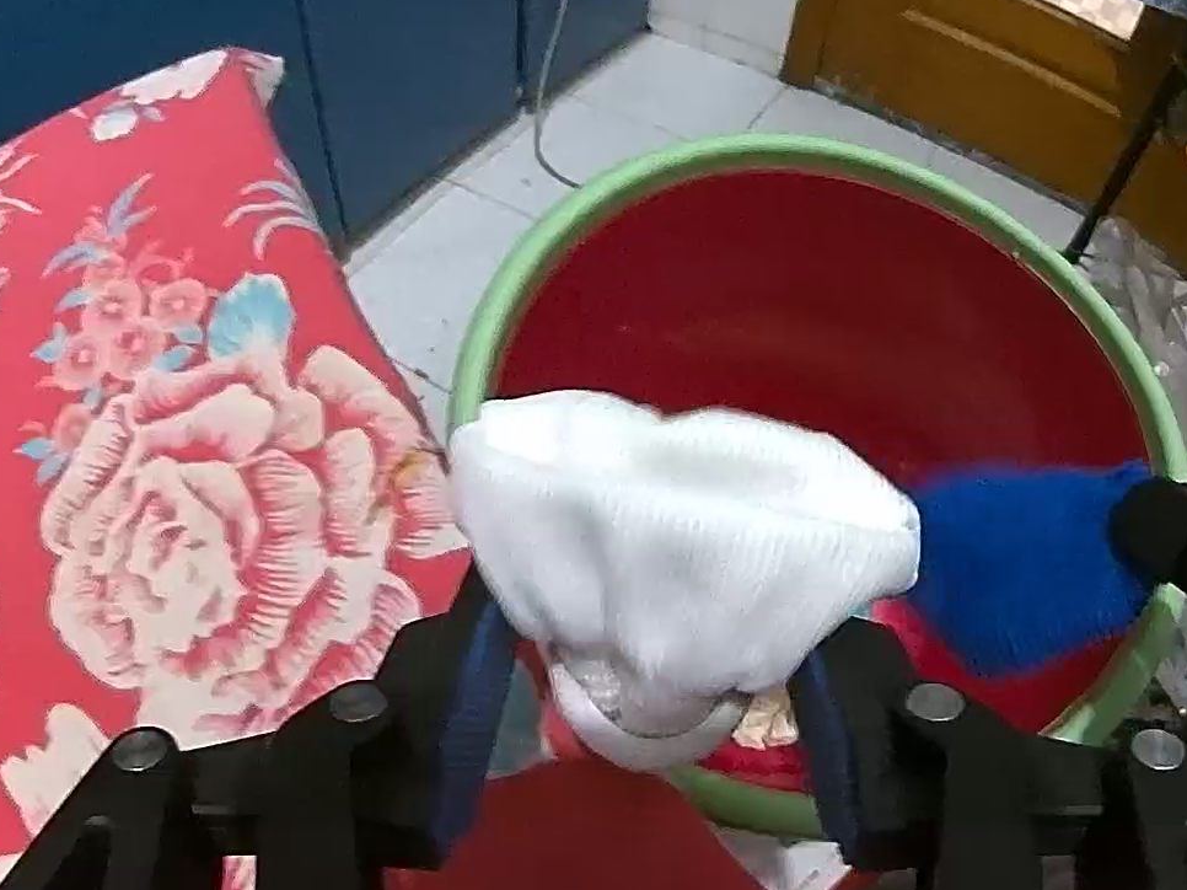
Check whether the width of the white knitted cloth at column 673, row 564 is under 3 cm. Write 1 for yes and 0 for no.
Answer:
0
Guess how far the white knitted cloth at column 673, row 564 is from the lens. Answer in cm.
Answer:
8.8 cm
